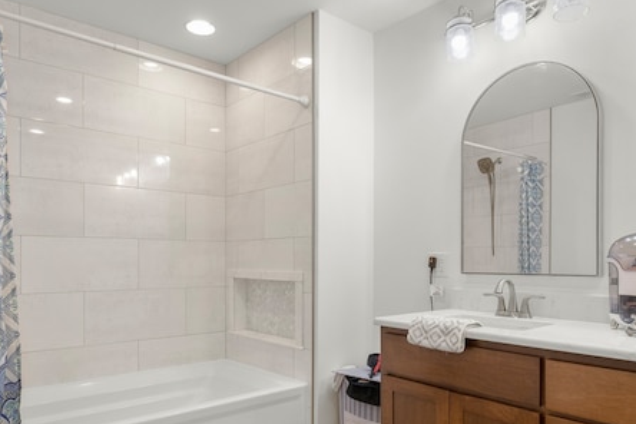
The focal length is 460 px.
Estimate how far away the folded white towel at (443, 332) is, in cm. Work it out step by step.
Edges: (406, 339), (480, 324)
Physical size ≈ 29.0 cm
Size in the image = √((480 - 406)² + (339 - 324)²) = 76 px
Depth = focal length × physical size / size in the image = 460 × 29.0 / 76 = 175.5 cm
